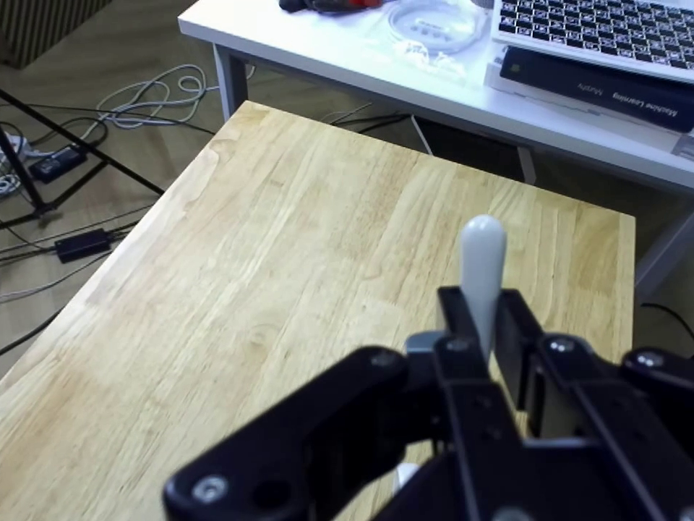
distance the white side table at 355,43 and the spot at 377,280
Measure in centimeters. Answer: Approximately 37.8cm
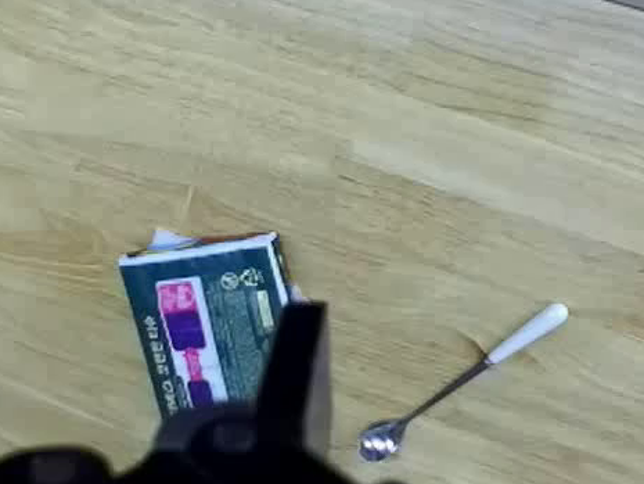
distance the green packet at 211,323 and the spot at 129,64
Measure in centimeters. Answer: Approximately 18.0cm
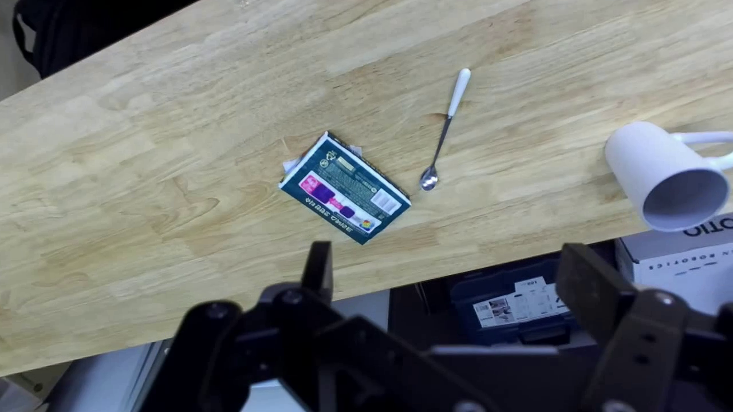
distance the silver spoon at 444,131 and the counter at 144,201
Measure in centimeters. Answer: Approximately 48.3cm
